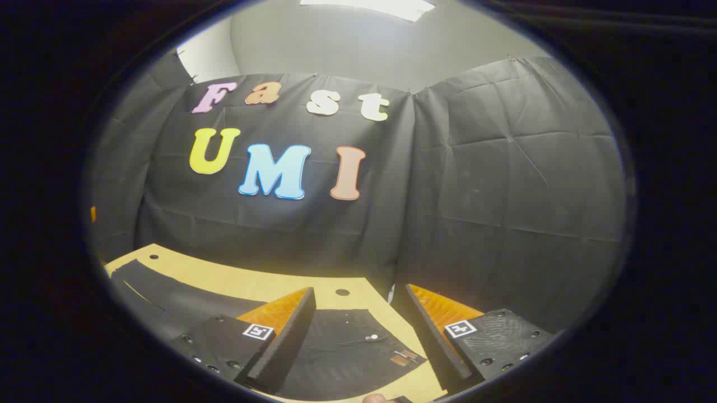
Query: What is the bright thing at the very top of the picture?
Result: A ceiling light.
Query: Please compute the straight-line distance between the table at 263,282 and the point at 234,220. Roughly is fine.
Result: 39 cm.
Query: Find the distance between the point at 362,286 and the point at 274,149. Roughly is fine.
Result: 82 cm.
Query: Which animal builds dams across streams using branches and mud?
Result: Beavers build dams from branches and mud.
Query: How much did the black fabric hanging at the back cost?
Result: I can't tell what the fabric cost from a photo.
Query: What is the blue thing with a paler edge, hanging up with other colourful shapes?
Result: It's a cutout of the letter M.
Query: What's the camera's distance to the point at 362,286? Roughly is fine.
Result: 65 cm.
